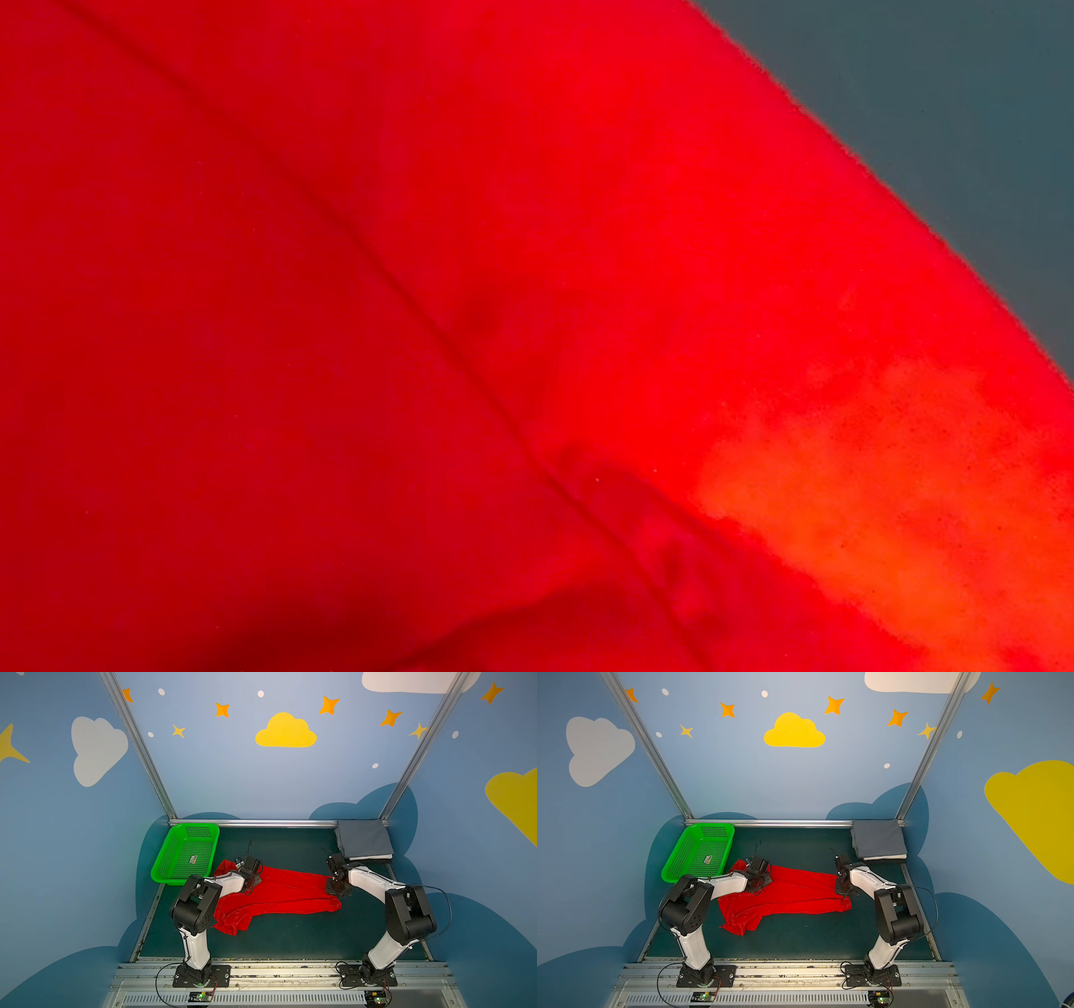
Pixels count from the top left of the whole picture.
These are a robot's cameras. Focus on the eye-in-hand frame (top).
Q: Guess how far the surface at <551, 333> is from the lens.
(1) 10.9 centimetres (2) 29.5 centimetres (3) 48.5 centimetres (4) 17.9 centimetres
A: 1
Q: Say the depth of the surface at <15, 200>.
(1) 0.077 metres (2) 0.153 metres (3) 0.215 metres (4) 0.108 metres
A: 1
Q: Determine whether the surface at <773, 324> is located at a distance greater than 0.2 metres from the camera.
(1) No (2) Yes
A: 1
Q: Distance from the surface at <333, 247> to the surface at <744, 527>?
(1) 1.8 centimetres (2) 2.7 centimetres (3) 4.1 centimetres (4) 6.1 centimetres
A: 4
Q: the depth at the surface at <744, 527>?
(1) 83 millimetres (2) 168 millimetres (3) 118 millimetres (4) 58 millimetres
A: 3
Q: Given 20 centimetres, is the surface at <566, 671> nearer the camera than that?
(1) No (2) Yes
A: 2
